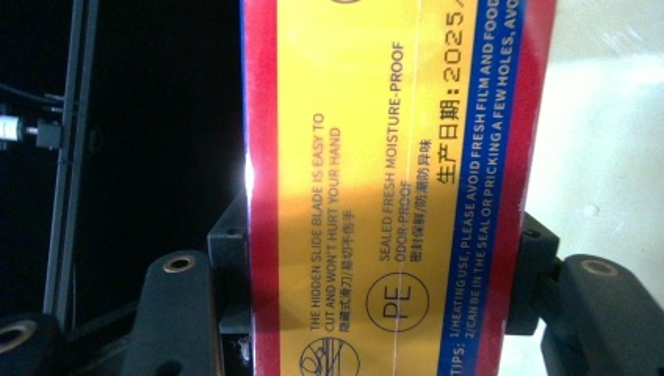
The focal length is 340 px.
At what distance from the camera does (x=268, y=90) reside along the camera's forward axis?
6.3 centimetres

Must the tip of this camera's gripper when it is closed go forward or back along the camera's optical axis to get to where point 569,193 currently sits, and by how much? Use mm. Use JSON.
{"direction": "forward", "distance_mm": 111}

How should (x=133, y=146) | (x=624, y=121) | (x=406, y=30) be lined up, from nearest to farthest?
1. (x=406, y=30)
2. (x=624, y=121)
3. (x=133, y=146)

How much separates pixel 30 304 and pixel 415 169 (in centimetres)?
90.1

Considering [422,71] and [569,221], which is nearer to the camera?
[422,71]

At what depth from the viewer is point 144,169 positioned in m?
0.709

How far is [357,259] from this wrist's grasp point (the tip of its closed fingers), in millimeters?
43

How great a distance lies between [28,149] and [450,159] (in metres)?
0.817

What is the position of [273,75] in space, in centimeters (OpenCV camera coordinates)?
(-1.1, -2.0, 6.2)

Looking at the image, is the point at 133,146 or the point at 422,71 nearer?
the point at 422,71

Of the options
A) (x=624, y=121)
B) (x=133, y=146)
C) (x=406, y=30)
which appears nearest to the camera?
(x=406, y=30)

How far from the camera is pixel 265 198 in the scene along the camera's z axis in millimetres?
68

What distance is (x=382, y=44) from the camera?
60 mm

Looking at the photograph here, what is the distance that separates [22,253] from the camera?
0.656 metres

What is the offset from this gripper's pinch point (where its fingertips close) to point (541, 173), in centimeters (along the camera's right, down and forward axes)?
(14.0, -1.7, 12.8)

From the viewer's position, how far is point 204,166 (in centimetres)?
75.4

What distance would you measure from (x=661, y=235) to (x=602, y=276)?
0.566 feet

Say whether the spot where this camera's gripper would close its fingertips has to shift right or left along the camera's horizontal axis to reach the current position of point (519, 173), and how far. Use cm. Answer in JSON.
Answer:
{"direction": "right", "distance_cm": 2.8}

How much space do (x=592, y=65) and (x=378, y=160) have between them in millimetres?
231

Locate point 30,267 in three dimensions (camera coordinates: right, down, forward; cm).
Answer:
(-59.2, 15.7, 66.5)

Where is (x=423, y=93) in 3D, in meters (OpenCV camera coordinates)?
(0.017, -0.017, 0.062)

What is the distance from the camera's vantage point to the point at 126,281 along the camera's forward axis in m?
0.737

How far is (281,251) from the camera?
7.1 cm

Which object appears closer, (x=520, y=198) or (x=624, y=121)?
(x=520, y=198)

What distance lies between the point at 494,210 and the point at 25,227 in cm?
85.5

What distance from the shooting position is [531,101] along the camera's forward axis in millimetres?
62

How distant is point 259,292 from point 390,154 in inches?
1.59
